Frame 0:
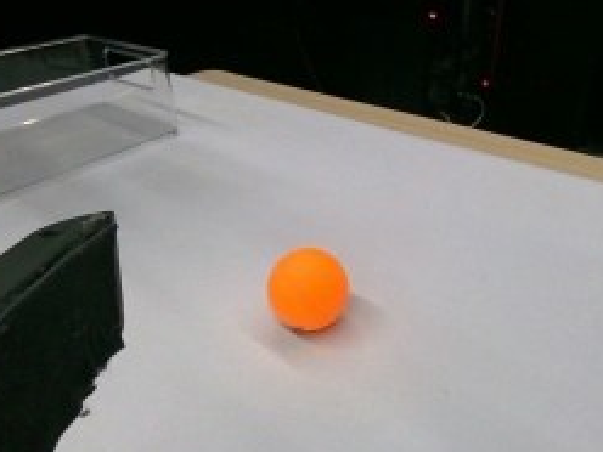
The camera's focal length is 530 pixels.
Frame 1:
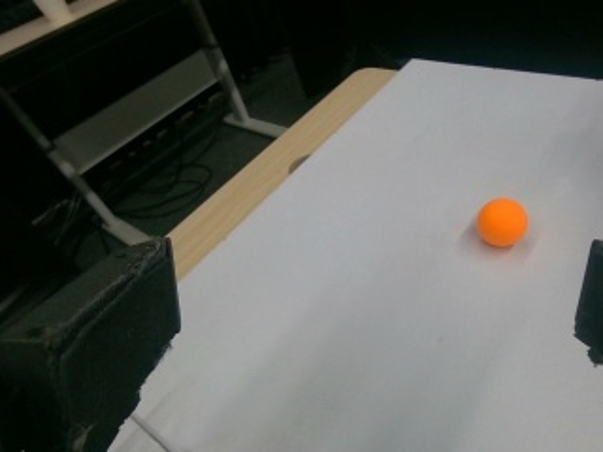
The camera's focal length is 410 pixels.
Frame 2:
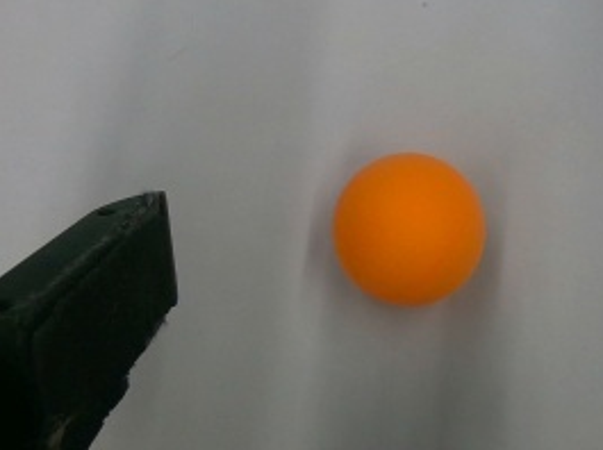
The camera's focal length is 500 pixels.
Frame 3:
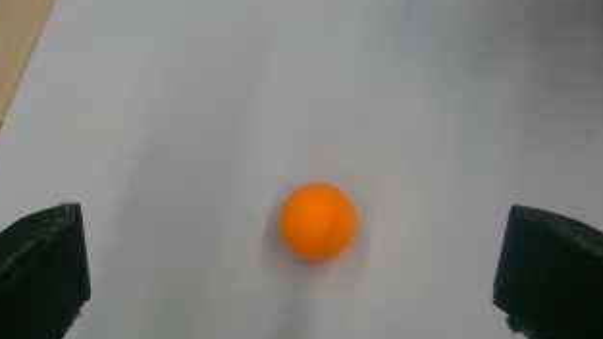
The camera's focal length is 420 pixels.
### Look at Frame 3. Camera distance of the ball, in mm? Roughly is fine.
203mm

